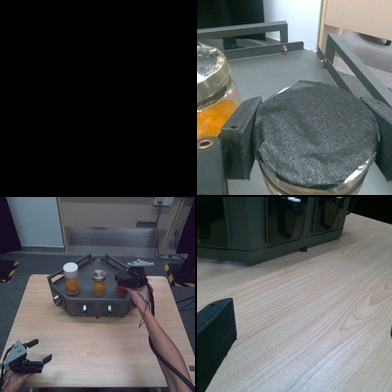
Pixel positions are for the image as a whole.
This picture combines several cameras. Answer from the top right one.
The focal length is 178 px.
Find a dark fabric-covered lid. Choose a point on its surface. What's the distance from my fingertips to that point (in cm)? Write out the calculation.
Where the fingertips would meet: at (309, 108), depth ≈ 11.2 cm
Dark fabric-covered lid: at (316, 140), depth ≈ 7.2 cm
Forward = object depth − fingertip depth = 7.2 − 11.2 = -4.0 cm
Right of the fingertips ≈ 0.0 cm
Down from the fingertips ≈ 1.1 cm
Total distance = √(forward² + right² + down²) = √((-4.0)² + 0.0² + 1.1²) = 4.1 cm
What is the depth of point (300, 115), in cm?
8.2
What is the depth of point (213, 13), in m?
1.385
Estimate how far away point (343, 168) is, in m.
0.063
